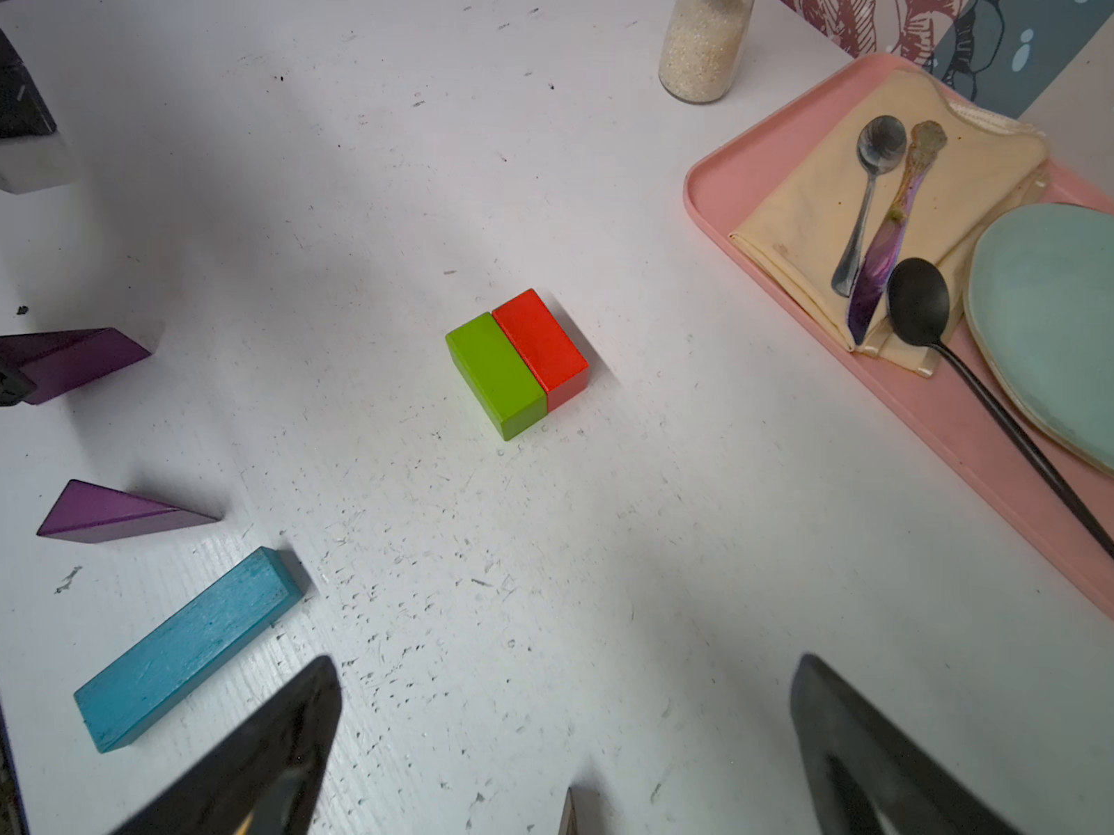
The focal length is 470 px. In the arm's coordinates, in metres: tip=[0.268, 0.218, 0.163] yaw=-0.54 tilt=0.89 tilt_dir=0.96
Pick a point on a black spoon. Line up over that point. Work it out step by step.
Black spoon: pixel (916, 288)
Where the gripper would land: (544, 657)
Error right in the picture ~ 0.234 m
Error up in the picture ~ 0.202 m
Picture right, in the arm's axes = (cos(yaw), sin(yaw)) = (cos(-0.54), sin(-0.54)) = (0.858, -0.514)
Picture up, in the arm's axes = (-sin(yaw), cos(yaw)) = (0.514, 0.858)
Move = error right * picture right + error up * picture up = 0.234 * (0.858, -0.514) + 0.202 * (0.514, 0.858) = (0.305, 0.053) m
Goal = tip + move = (0.268, 0.218) + (0.305, 0.053) = (0.573, 0.271) m
Distance to move = sqrt(0.305**2 + 0.053**2) = 0.310 m
Lined up already (within 0.02 m)? 0.310 >= 0.02, so no
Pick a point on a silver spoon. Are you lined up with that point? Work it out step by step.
Silver spoon: pixel (884, 131)
Where the gripper would land: (544, 657)
Error right in the picture ~ 0.250 m
Error up in the picture ~ 0.340 m
Picture right, in the arm's axes = (cos(yaw), sin(yaw)) = (cos(-0.54), sin(-0.54)) = (0.858, -0.514)
Picture up, in the arm's axes = (-sin(yaw), cos(yaw)) = (0.514, 0.858)
Move = error right * picture right + error up * picture up = 0.250 * (0.858, -0.514) + 0.340 * (0.514, 0.858) = (0.389, 0.163) m
Goal = tip + move = (0.268, 0.218) + (0.389, 0.163) = (0.657, 0.381) m
Distance to move = sqrt(0.389**2 + 0.163**2) = 0.422 m
Lined up (within 0.02 m)? 0.422 >= 0.02, so no
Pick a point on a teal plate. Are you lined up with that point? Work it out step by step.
Teal plate: pixel (1102, 317)
Where the gripper would land: (544, 657)
Error right in the picture ~ 0.373 m
Error up in the picture ~ 0.195 m
Picture right, in the arm's axes = (cos(yaw), sin(yaw)) = (cos(-0.54), sin(-0.54)) = (0.858, -0.514)
Picture up, in the arm's axes = (-sin(yaw), cos(yaw)) = (0.514, 0.858)
Move = error right * picture right + error up * picture up = 0.373 * (0.858, -0.514) + 0.195 * (0.514, 0.858) = (0.420, -0.024) m
Goal = tip + move = (0.268, 0.218) + (0.420, -0.024) = (0.688, 0.194) m
Distance to move = sqrt(0.420**2 + (-0.024)**2) = 0.421 m
Lined up (within 0.02 m)? 0.421 >= 0.02, so no
